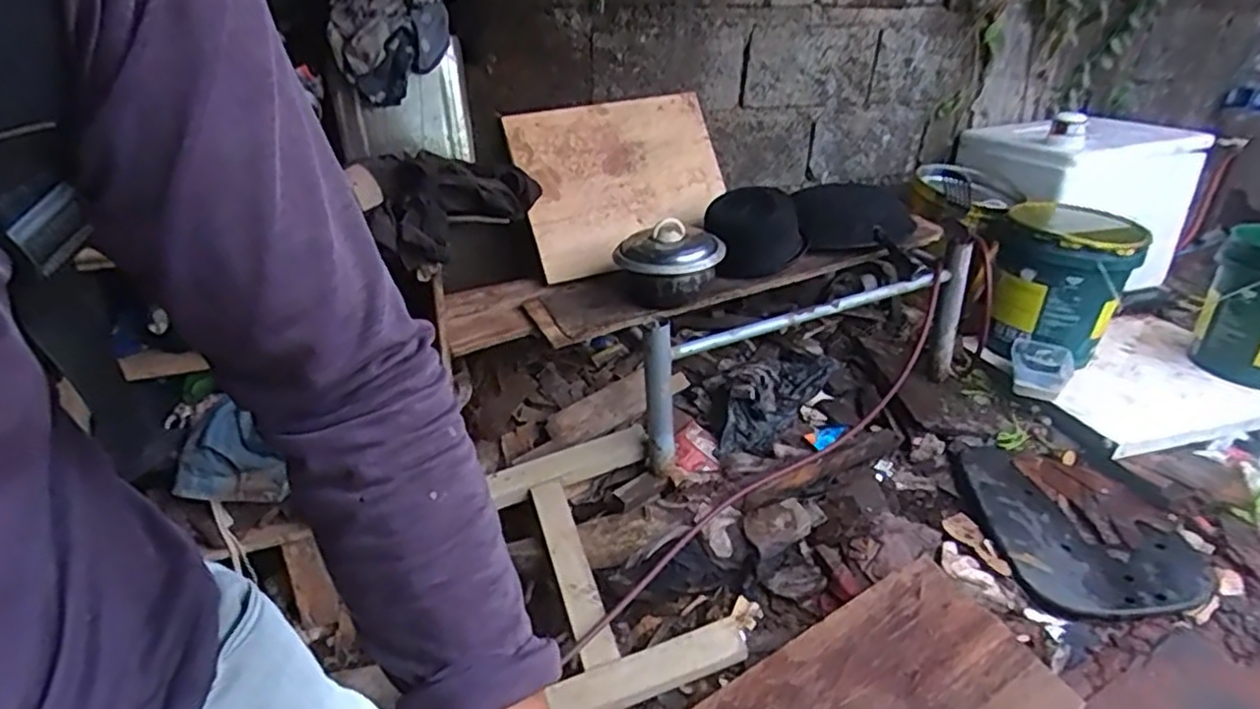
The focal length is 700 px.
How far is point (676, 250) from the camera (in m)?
1.365
